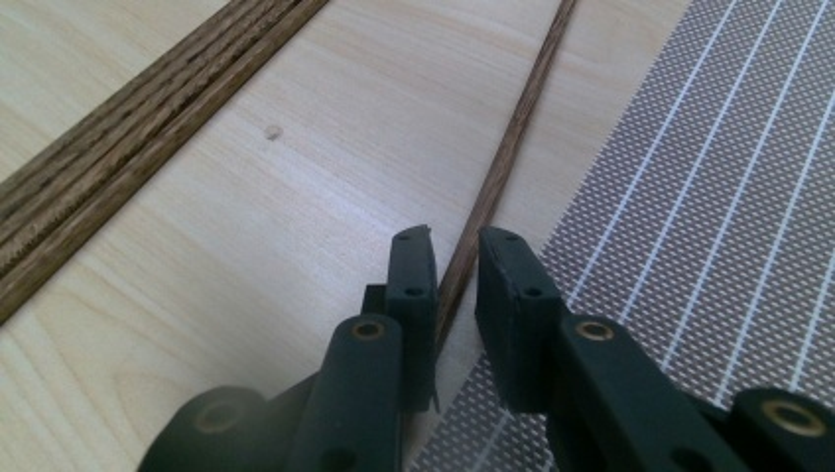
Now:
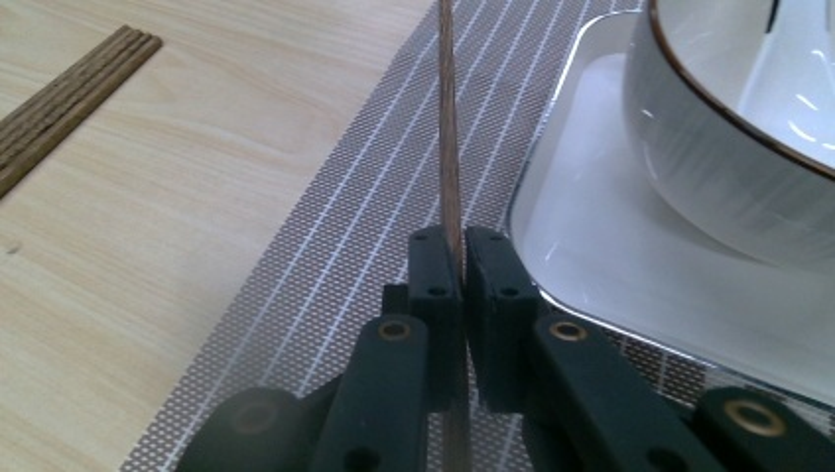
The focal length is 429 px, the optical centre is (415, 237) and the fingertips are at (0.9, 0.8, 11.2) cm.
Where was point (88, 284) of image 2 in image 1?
[366, 187]
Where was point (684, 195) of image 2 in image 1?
out of view
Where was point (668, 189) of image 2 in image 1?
out of view
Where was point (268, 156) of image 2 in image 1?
[567, 62]
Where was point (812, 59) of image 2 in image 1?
out of view
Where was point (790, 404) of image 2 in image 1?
out of view
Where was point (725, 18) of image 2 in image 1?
out of view
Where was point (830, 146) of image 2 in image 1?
out of view
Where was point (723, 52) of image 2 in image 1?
out of view
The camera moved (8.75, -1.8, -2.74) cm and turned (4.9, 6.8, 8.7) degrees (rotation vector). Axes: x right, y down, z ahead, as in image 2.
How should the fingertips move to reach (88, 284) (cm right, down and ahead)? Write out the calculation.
Same point in image 1: (366, 187)
Lens distortion: small
Corrected for the turn = (366, 187) rotated by (-4.9, -6.8, -8.7) degrees = (310, 235)
Disparity in x = 310 − 88 = 222 px
Pixels from centre = 310 − 415 = -105 px
Depth = (focal length × move right − pixels from centre × move ahead) ÷ disparity = (429 × 8.75 − (-105) × (-2.74)) ÷ 222 = (3753.75 − 287.7) ÷ 222 = 3466.05 ÷ 222 = 15.6 cm
Right of the camera ≈ -12.1 cm
Down from the camera ≈ 1.8 cm
From the fingertips = (right, down, depth) − fingertips = (-12.1, 1.8, 15.6) − (0.9, 0.8, 11.2) = (-13.0, 1.0, 4.4) cm
Is that point where the fingertips would close? no
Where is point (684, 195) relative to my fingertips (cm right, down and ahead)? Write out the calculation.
Same point in image 1: out of view, so can't triangulate
Estimated depth ≈ 12.1 cm
Right of the camera = (x − centre x) × depth ÷ focal length = (684 − 415) × 12.1 ÷ 429 = 7.6 cm
Down from the camera = (y − centre y) × depth ÷ focal length = (195 − 237) × 12.1 ÷ 429 = -1.2 cm
From the fingertips = (right, down, depth) − fingertips = (7.6, -1.2, 12.1) − (0.9, 0.8, 11.2) = (6.7, -2.0, 0.9) cm
Is that point where the fingertips would close? no
